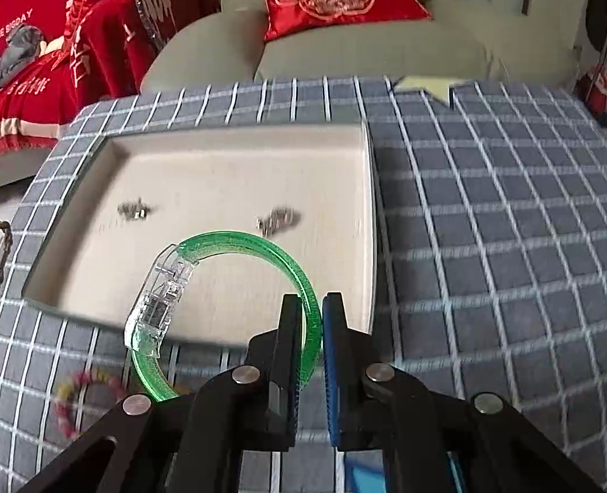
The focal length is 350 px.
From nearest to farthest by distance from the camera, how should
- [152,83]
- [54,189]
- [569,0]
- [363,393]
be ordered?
[363,393], [54,189], [152,83], [569,0]

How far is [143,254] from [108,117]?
0.28 meters

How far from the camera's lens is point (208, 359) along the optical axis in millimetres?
234

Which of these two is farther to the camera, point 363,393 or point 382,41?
point 382,41

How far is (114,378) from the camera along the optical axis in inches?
9.01

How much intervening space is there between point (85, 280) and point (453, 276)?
311mm

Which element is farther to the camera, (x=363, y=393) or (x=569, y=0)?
(x=569, y=0)

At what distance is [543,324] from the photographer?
216 millimetres

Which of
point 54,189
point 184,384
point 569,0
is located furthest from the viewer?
point 569,0

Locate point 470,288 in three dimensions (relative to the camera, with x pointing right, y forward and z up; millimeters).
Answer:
(124, 242, -33)

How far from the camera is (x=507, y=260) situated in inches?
9.85

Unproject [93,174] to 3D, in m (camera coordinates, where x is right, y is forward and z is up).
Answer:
(-0.228, 0.329, 0.073)

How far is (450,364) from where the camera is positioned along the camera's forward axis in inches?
8.44

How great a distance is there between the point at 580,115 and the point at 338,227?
379mm

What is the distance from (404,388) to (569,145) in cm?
40.2

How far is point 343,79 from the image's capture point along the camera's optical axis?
41.3 centimetres

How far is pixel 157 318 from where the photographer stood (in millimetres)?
122

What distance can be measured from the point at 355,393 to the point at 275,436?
0.02 m

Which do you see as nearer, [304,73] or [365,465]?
[365,465]

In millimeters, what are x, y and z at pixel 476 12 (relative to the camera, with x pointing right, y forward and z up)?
(449, 682, 593)

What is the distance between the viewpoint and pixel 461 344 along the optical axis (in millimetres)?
220

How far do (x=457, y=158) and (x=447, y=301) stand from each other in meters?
0.15

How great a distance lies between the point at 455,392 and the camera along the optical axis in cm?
20.3
